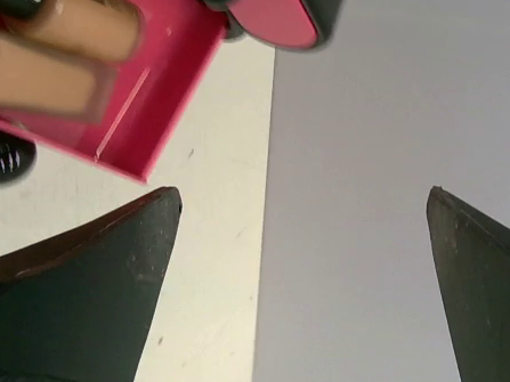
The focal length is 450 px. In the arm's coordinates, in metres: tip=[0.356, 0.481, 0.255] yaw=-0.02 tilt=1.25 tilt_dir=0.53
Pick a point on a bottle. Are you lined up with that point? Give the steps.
Bottle: pixel (48, 2)
Where the gripper would land, going straight down: (13, 138)
Error right in the image ≈ 0.022 m
Error up in the image ≈ 0.057 m
Image right, in the arm's axes = (cos(yaw), sin(yaw)) = (cos(-0.02), sin(-0.02)) = (1.000, -0.020)
Image up, in the arm's axes = (-sin(yaw), cos(yaw)) = (0.020, 1.000)
Move = error right × image right + error up × image up = 0.022 × (1.000, -0.020) + 0.057 × (0.020, 1.000) = (0.023, 0.057) m
Goal = tip + move = (0.356, 0.481) + (0.023, 0.057) = (0.379, 0.538) m
Distance to move = √(0.023² + 0.057²) = 0.061 m
Lined up (within 0.02 m)? 0.061 ≥ 0.02, so no
